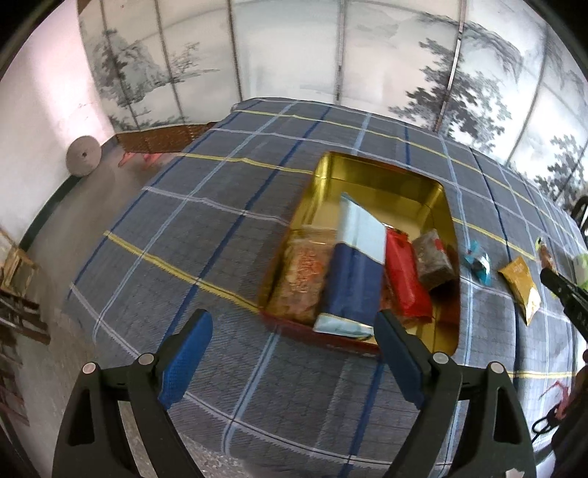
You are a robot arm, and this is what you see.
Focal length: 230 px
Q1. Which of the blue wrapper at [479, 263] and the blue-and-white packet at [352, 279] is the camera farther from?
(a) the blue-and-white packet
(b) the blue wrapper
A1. (b) the blue wrapper

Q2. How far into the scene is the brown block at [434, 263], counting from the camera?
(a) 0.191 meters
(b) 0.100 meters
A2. (a) 0.191 meters

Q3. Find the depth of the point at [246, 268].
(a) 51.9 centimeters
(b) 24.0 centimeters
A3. (b) 24.0 centimeters

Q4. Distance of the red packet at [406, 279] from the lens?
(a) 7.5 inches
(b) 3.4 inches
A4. (a) 7.5 inches

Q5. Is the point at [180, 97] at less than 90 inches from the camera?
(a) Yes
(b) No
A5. (a) Yes

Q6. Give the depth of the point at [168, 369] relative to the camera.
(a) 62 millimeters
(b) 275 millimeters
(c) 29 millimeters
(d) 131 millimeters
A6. (a) 62 millimeters

